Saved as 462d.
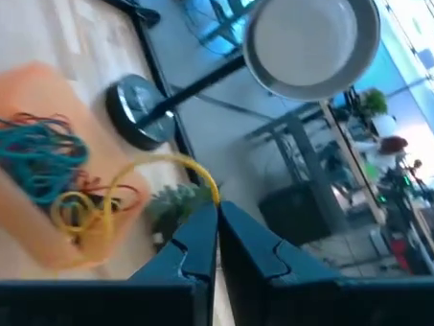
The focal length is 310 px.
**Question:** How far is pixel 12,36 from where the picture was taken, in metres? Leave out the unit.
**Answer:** 0.37

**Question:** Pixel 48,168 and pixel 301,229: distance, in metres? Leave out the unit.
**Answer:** 2.53

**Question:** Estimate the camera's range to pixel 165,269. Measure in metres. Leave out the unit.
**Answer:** 0.06

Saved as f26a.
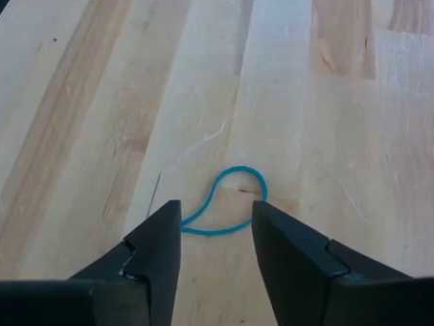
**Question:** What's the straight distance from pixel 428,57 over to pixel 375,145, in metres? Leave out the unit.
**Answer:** 0.09

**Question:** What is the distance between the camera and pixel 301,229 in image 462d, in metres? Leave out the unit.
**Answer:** 2.61

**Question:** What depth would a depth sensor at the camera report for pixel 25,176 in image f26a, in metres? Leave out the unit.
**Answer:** 0.17

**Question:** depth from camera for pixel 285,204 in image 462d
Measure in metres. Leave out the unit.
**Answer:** 2.67

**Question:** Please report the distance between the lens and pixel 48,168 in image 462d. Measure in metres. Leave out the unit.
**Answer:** 0.29

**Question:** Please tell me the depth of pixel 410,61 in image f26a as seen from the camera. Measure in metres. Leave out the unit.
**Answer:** 0.22

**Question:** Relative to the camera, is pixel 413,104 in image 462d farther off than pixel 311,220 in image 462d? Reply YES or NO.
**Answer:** YES

